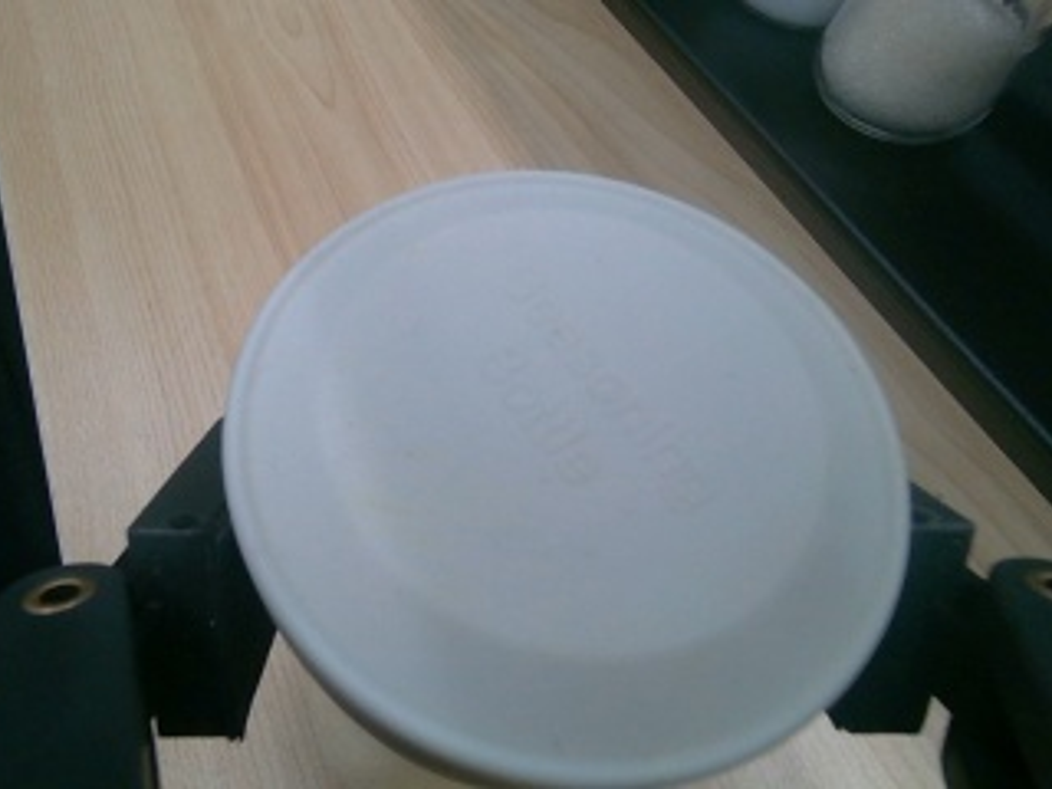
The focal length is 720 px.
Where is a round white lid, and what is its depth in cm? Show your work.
Pixel: (563, 471)
Edge pixels: (225, 479), (905, 479)
Apparent size = 905 − 225 = 680 px
Actual size ≈ 6.7 cm
Distance = focal length × actual size ÷ apparent size = 720 × 6.7 ÷ 680 = 7.1 cm
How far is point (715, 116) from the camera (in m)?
0.31
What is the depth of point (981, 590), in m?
0.07
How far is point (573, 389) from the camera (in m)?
0.07
